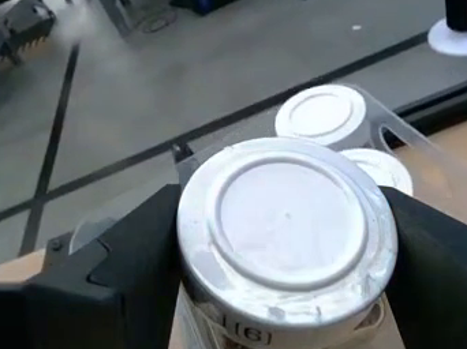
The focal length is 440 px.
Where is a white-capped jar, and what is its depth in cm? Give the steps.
Location: (287, 224)
Endpoints: (184, 258), (393, 229)
Span in the image = √((393 − 184)² + (258 − 229)²) = 211 px
Actual span ≈ 4.1 cm
Distance = focal length × actual span ÷ span in the image = 440 × 4.1 ÷ 211 = 8.5 cm
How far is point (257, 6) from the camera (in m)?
2.470
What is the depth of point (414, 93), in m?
1.526
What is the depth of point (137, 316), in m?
0.069
